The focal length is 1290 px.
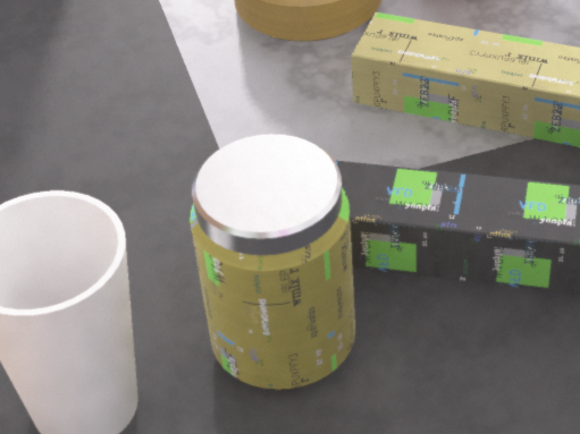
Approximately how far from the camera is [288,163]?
0.598 metres

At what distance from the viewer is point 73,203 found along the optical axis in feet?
1.950

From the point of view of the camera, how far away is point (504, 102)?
0.753 meters

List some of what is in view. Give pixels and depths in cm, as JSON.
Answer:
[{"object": "cup", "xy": [66, 340], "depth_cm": 56.1}, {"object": "box", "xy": [521, 86], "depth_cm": 74.0}]

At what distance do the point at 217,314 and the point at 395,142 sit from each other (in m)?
0.202

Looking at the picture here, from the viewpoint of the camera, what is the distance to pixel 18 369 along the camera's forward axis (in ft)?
1.908

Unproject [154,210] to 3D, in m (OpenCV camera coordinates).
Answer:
(-0.078, -0.004, 0.743)

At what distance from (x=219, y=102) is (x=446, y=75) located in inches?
5.75

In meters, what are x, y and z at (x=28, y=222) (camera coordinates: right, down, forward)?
(-0.121, 0.003, 0.601)

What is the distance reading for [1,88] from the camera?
0.833m

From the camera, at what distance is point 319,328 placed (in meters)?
0.615

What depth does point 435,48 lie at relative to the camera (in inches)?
30.32

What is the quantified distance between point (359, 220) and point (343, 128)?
0.401 feet

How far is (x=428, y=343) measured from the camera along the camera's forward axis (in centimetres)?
66.0
